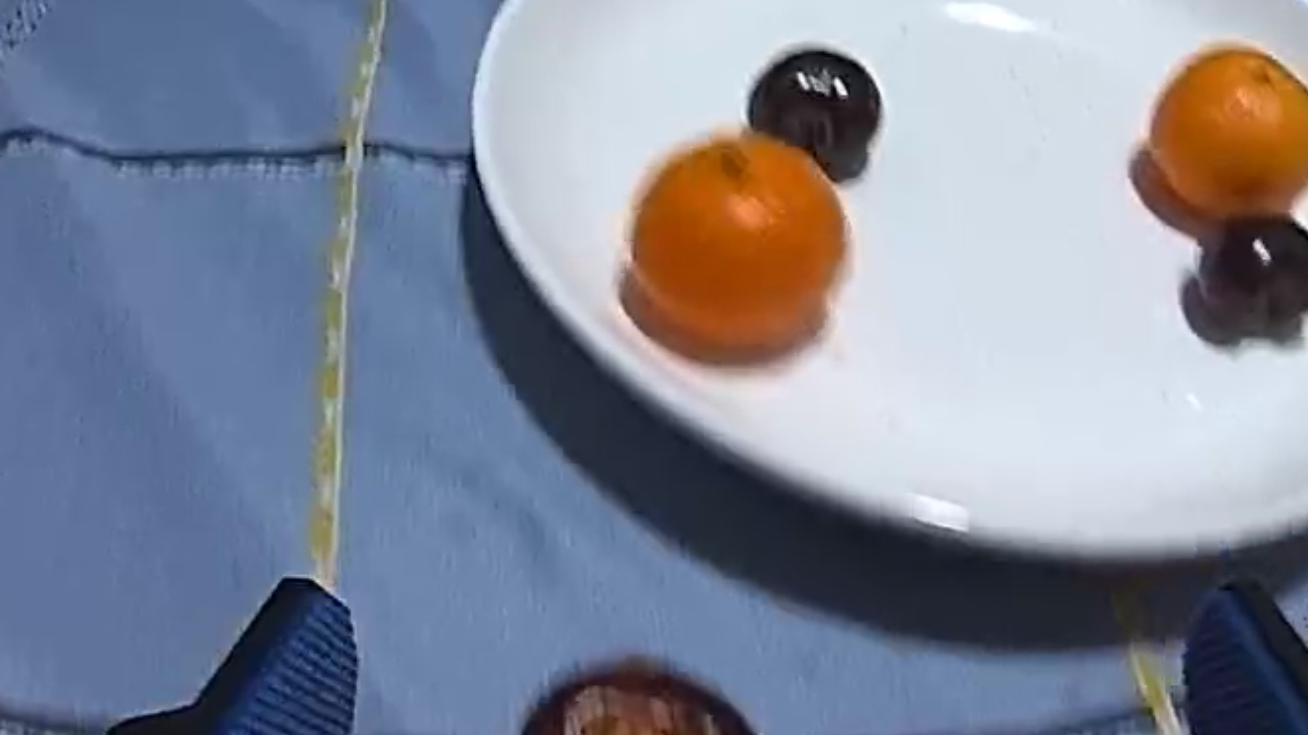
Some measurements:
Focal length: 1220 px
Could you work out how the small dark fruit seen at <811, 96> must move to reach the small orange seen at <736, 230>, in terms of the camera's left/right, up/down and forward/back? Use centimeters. left: 2, down: 3, back: 5
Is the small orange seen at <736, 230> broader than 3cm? Yes
